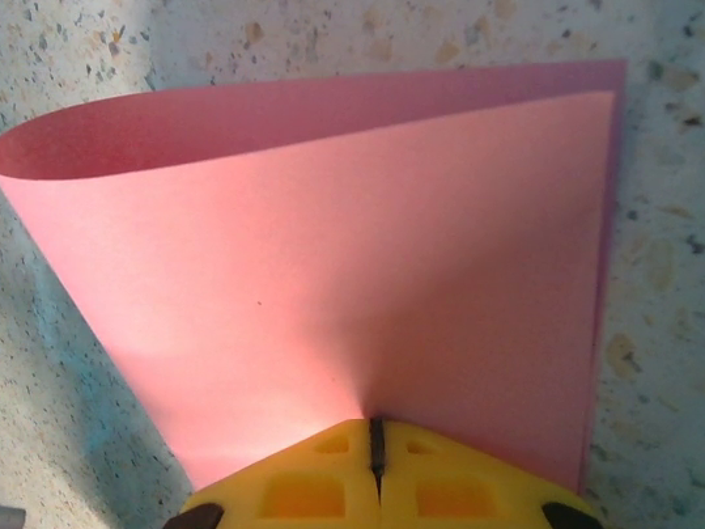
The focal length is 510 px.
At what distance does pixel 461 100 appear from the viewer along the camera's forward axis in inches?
2.46

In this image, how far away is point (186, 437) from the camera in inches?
5.06

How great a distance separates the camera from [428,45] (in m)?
0.065

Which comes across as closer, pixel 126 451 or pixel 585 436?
pixel 585 436

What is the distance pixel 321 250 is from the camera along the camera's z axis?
7.9 cm

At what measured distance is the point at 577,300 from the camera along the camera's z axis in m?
0.063

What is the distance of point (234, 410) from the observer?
11.0cm

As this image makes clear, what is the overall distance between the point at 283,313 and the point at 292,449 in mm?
22

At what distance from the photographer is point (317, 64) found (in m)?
0.076

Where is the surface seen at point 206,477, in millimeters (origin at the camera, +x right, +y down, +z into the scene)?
(-38, 55, 134)

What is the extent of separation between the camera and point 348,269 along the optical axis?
78mm

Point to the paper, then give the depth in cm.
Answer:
[373, 266], 7.6 cm

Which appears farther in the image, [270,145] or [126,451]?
[126,451]

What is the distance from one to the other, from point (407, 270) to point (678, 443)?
0.041 m

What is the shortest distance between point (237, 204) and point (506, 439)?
5.6 centimetres

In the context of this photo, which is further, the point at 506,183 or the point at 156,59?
the point at 156,59

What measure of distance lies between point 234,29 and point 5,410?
23.5 centimetres

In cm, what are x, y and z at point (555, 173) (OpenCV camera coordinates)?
(2.4, -1.1, 5.9)
